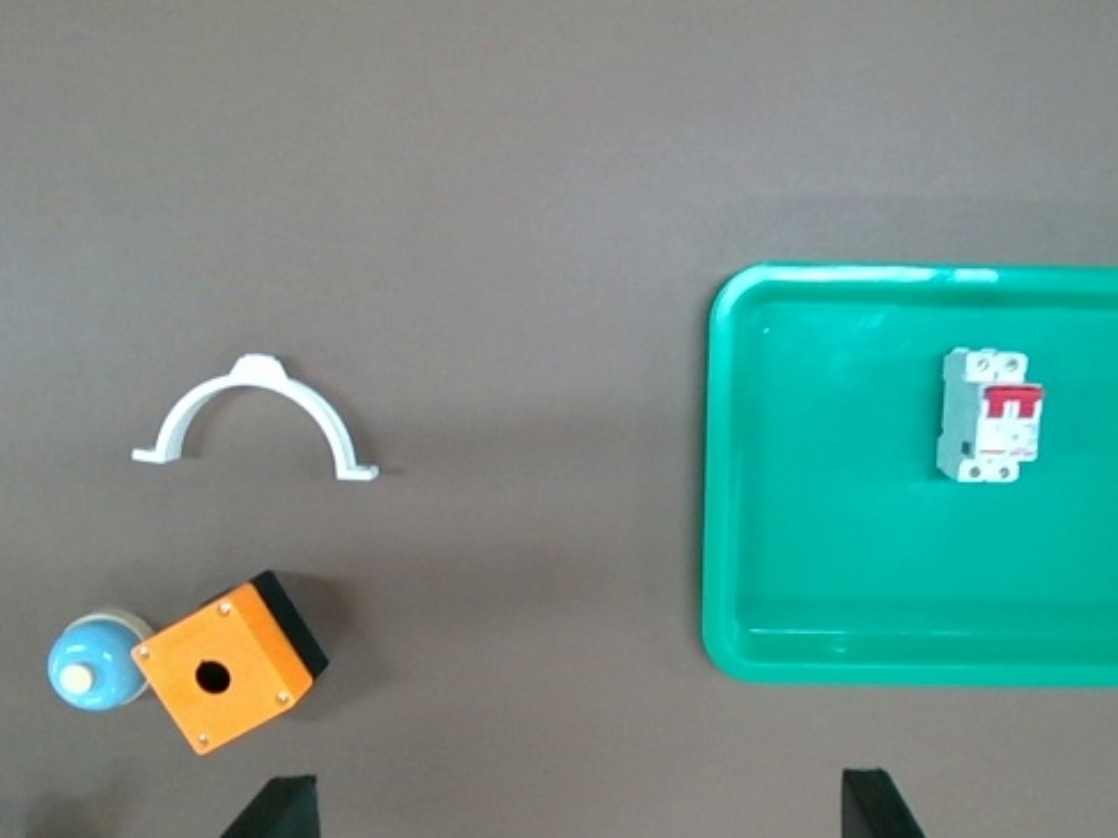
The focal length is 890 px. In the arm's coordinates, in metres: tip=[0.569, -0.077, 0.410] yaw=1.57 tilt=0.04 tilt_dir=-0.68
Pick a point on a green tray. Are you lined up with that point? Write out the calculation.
Green tray: at (859, 565)
Where the gripper would land: (631, 464)
Gap right in the picture ≈ 0.149 m
Gap up in the picture ≈ -0.068 m
Picture right, in the arm's axes = (cos(yaw), sin(yaw)) = (cos(1.57), sin(1.57)) = (0.001, 1.000)
Picture up, in the arm's axes = (-sin(yaw), cos(yaw)) = (-1.000, 0.001)
Move = gap right · picture right + gap up · picture up = 0.149 · (0.001, 1.000) + (-0.068) · (-1.000, 0.001) = (0.068, 0.149) m
New position = tip + move = (0.569, -0.077) + (0.068, 0.149) = (0.637, 0.072) m
Length of the move = √(0.068² + 0.149²) = 0.164 m
Lined up (within 0.02 m)? 0.164 ≥ 0.02, so no
